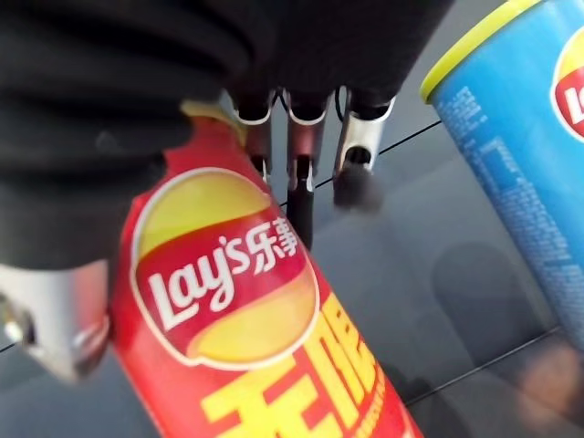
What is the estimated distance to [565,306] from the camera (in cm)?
11.7

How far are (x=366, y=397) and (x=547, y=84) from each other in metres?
0.123

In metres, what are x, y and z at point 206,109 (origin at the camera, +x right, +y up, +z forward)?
(-0.024, 0.041, 0.096)

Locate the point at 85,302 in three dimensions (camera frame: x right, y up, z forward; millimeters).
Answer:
(-42, -15, 64)

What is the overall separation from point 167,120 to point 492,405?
10.16 inches

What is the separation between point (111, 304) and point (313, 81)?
0.254ft

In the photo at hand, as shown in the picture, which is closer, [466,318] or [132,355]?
[132,355]

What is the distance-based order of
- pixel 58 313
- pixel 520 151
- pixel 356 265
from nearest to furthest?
pixel 58 313 → pixel 520 151 → pixel 356 265

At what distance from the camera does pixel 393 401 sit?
89mm

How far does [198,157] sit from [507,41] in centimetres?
12.0

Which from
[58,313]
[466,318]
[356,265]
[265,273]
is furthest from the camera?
[356,265]

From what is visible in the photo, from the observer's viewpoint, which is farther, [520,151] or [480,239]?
[480,239]

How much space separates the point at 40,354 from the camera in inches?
2.61

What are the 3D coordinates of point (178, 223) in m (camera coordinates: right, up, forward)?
(-0.027, 0.003, 0.077)

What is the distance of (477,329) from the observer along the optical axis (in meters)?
0.218

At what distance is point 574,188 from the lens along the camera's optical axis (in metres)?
0.102

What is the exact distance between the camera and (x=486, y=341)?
214 mm

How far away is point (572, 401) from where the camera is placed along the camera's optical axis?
0.182 m

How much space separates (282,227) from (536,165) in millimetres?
101

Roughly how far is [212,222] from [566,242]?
0.428ft

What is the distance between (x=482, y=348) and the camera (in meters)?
0.213

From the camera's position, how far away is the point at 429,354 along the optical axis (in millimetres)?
221

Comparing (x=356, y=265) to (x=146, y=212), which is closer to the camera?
(x=146, y=212)
